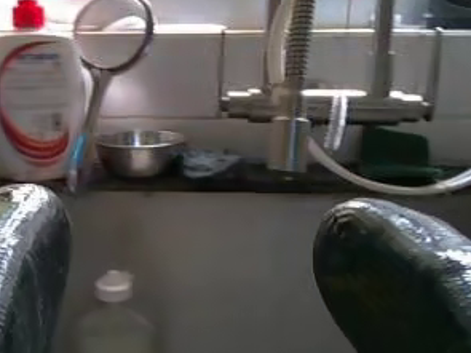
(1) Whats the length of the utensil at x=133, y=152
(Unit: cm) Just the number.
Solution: 7.1
